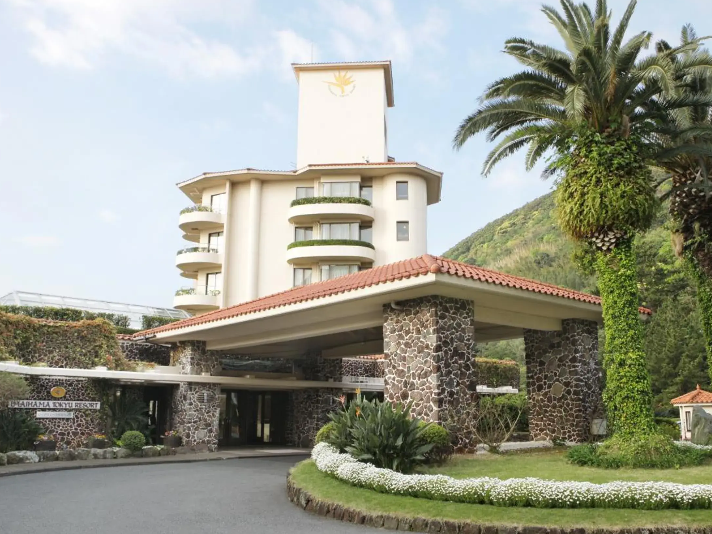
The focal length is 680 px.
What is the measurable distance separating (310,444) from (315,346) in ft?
14.1

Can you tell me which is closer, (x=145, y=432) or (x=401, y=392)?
(x=401, y=392)

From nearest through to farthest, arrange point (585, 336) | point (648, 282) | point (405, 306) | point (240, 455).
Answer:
1. point (405, 306)
2. point (585, 336)
3. point (240, 455)
4. point (648, 282)

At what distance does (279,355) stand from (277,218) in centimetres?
1717

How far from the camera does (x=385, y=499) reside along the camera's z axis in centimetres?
1025

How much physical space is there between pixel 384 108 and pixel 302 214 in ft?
33.7

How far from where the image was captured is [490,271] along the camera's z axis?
16.6 m

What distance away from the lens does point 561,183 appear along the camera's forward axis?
49.2 ft

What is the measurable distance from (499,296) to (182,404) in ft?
43.1

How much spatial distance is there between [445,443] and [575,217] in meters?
5.46

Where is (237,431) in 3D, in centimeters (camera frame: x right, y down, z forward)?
(-495, 684, 2857)

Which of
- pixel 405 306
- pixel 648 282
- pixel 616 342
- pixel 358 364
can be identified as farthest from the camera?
pixel 648 282

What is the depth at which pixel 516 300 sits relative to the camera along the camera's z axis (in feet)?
55.1

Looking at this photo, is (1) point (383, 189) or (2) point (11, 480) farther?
(1) point (383, 189)

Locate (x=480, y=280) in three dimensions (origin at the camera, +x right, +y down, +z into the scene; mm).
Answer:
(2716, 290, 14660)

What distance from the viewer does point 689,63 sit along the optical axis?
14291mm

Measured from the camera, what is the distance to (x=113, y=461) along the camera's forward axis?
19.9 m

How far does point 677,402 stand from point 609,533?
2391cm

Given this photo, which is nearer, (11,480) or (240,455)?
(11,480)

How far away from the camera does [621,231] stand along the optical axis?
13974mm

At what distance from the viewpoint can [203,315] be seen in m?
22.5

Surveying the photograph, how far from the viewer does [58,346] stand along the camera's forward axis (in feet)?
80.4

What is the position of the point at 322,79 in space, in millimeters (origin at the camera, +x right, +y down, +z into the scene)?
(-2328, -12935, 46547)
